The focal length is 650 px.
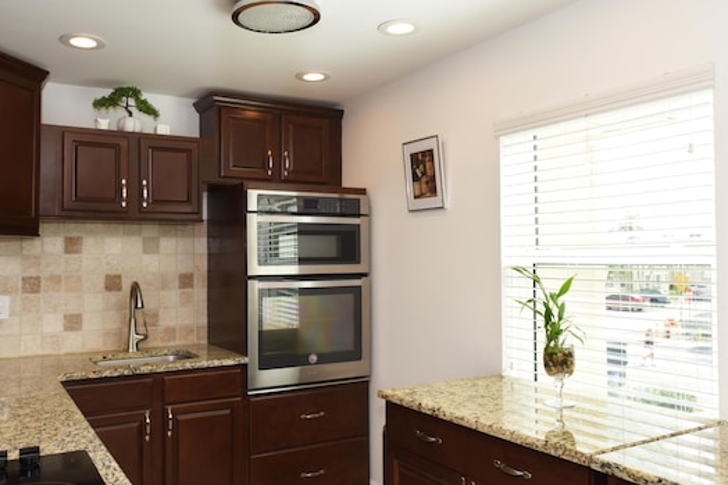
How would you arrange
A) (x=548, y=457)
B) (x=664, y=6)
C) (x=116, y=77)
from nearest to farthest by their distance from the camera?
(x=548, y=457) → (x=664, y=6) → (x=116, y=77)

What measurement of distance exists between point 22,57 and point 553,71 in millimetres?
2421

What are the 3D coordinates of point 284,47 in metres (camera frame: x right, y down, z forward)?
(-0.37, -0.89, 2.95)

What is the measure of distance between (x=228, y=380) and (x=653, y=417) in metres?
2.06

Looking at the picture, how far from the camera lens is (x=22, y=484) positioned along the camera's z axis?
4.73ft

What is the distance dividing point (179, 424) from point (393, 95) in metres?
2.08

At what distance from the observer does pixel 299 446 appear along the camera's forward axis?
11.6 ft

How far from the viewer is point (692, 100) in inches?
84.9

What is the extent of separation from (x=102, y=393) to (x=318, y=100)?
6.80 ft

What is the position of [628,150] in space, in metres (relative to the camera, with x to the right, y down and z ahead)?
(0.96, -0.33, 2.38)

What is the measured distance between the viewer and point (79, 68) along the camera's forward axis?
3.24 m

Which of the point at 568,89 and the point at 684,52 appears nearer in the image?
the point at 684,52

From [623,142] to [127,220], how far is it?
8.13ft

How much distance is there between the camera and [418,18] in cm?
264

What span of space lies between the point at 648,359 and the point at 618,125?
0.84 metres

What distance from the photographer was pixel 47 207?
324 cm

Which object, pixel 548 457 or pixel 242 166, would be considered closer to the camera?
pixel 548 457

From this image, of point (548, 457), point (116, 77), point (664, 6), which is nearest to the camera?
point (548, 457)

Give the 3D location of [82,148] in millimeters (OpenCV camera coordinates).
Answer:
(-1453, -488, 3306)

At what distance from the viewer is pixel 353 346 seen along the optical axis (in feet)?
12.1

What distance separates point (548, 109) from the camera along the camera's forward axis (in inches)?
104

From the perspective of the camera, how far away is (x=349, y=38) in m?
2.85

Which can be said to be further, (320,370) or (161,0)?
(320,370)
